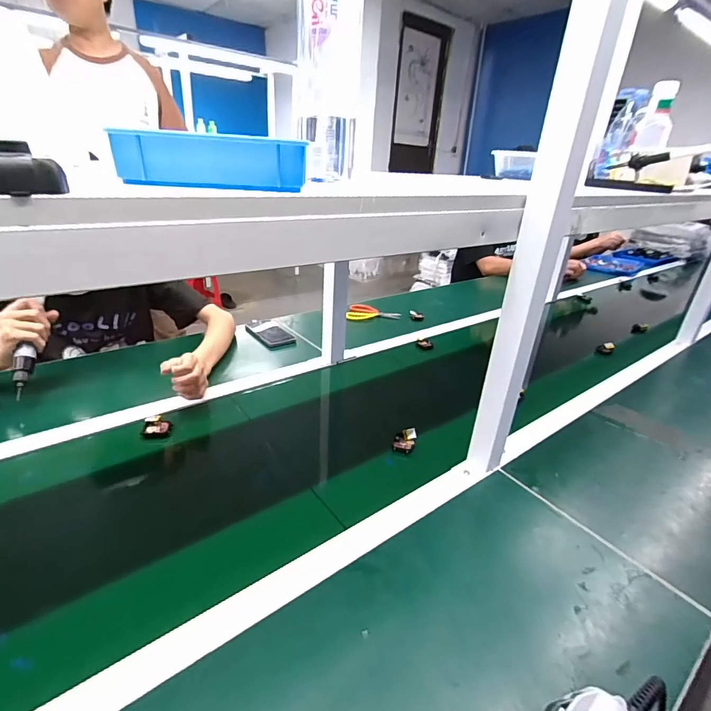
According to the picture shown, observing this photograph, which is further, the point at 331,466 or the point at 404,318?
the point at 404,318

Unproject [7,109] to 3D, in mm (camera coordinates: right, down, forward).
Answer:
(-1067, -753, 1249)

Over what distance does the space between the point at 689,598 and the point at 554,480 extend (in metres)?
0.205

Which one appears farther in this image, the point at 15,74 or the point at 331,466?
the point at 15,74

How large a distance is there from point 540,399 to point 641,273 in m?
1.437

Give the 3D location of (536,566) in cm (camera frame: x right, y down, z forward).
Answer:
(23.1, 27.0, 52.0)

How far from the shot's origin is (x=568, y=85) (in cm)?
44.2

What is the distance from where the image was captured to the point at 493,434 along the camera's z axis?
628 mm

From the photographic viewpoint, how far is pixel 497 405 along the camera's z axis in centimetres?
60.8

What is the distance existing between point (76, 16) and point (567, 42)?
4.766ft

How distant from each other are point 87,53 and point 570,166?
1.543m

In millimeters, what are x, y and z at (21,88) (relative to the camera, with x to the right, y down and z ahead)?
(-1020, -816, 1244)

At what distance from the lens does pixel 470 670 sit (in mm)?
406

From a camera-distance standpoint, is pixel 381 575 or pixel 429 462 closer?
pixel 381 575

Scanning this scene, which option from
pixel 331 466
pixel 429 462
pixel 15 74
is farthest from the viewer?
pixel 15 74

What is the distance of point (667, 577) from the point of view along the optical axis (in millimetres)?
514

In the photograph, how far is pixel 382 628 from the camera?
43.3cm

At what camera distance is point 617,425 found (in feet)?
2.696

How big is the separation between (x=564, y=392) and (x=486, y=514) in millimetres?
658

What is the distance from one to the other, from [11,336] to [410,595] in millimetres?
765

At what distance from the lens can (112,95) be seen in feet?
4.427

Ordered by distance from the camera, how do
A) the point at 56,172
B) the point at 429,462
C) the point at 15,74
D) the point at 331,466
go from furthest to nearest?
the point at 15,74, the point at 331,466, the point at 429,462, the point at 56,172

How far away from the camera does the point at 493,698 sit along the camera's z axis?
38.5cm
